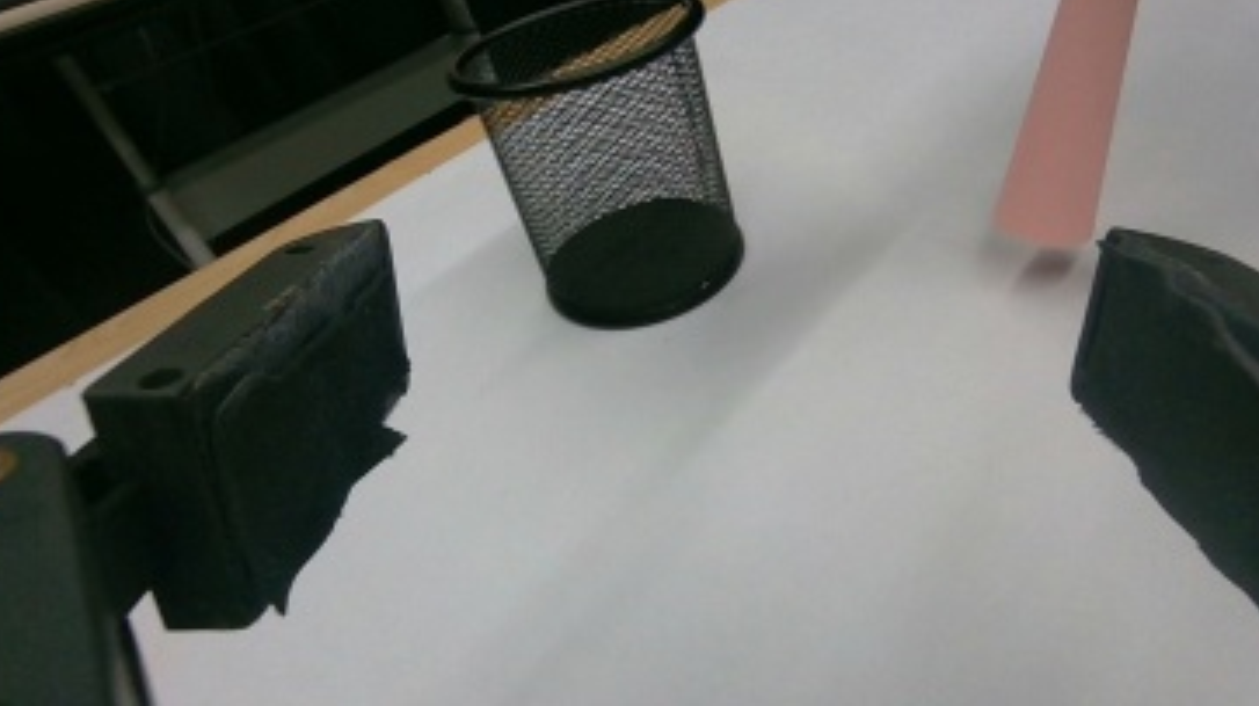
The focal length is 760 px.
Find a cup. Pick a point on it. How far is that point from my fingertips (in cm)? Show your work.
Where the fingertips would meet: at (752, 302), depth ~ 11.2 cm
Cup: at (617, 161), depth ~ 24.6 cm
Ahead = object depth - fingertip depth = 24.6 - 11.2 = 13.4 cm
Right of the fingertips ~ -3.2 cm
Down from the fingertips ~ -4.3 cm
Straight-line distance = sqrt(ahead**2 + right**2 + down**2) = sqrt(13.4**2 + (-3.2)**2 + (-4.3)**2) = 14.4 cm
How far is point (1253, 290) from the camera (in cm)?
7.5
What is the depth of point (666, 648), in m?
0.180
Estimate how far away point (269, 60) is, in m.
1.650
